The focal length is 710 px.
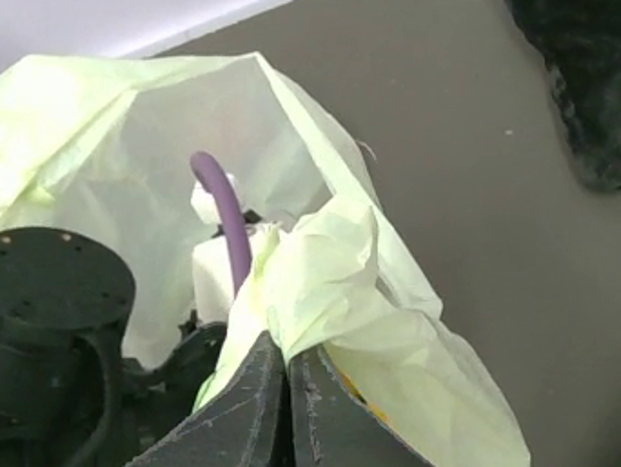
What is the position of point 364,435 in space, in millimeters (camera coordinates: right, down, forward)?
(7, 26, 90)

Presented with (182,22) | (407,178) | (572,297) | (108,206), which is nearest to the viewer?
(108,206)

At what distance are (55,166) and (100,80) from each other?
4.2 cm

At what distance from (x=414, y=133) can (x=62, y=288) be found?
40.2 centimetres

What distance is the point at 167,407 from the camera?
0.290 metres

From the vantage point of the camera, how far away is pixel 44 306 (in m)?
0.224

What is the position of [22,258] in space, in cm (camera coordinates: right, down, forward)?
(-9.6, 0.9, 23.6)

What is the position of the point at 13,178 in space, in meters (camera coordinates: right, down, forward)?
(-0.118, -0.022, 0.281)

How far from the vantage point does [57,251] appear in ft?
0.806

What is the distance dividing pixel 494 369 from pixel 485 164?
16.0 centimetres

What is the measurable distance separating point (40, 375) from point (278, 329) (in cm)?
12.7

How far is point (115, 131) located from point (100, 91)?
1.8 centimetres

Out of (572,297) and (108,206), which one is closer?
(108,206)

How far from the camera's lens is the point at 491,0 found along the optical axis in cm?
61.1

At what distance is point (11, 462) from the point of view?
0.251 m

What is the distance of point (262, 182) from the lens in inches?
12.37

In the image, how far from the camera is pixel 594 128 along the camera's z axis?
465mm

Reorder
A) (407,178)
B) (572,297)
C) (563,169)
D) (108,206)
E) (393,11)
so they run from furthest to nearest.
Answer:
1. (393,11)
2. (407,178)
3. (563,169)
4. (572,297)
5. (108,206)

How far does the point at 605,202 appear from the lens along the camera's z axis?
0.491 m

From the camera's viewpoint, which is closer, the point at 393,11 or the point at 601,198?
the point at 601,198

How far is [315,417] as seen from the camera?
0.096 meters

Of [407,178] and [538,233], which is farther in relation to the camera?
[407,178]

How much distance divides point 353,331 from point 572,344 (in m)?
0.356
